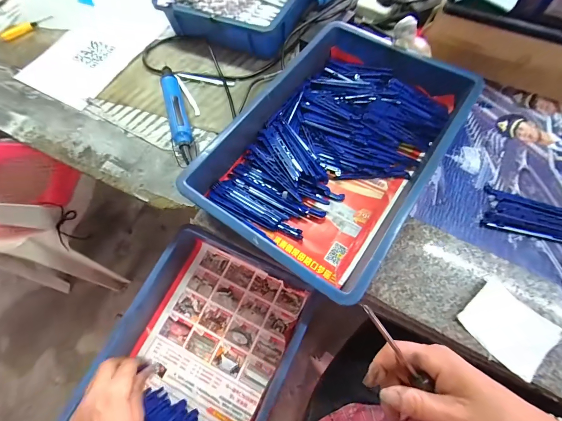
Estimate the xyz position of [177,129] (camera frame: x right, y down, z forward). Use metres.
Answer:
(-0.182, -0.143, 0.475)

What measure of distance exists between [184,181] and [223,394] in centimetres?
38.5

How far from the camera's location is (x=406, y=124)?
1.529 feet

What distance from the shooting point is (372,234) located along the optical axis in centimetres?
40.9

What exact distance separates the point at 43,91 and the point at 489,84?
0.932 meters

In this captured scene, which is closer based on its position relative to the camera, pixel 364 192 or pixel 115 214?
pixel 364 192

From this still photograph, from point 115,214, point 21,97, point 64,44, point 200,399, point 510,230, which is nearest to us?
point 510,230

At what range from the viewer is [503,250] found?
0.393 m

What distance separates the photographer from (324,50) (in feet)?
1.720

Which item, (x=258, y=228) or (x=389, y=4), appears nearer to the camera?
(x=258, y=228)

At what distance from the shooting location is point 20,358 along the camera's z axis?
1.002m

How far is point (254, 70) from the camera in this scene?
0.568 meters

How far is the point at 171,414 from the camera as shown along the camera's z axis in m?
0.467

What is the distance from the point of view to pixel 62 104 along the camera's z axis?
55.8 cm

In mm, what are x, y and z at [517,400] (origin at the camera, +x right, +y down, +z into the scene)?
(201, 162, 231)

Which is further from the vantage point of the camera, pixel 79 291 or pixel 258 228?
pixel 79 291

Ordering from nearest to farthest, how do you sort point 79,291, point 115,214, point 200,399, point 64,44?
1. point 200,399
2. point 64,44
3. point 79,291
4. point 115,214

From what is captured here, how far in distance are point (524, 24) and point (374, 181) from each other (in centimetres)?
37.6

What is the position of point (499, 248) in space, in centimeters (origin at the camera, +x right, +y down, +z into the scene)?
(31.8, 5.5, 39.4)

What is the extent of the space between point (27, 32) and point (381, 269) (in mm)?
975

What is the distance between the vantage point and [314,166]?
432mm

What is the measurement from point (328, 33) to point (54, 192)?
0.796m

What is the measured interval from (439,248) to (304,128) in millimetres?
288
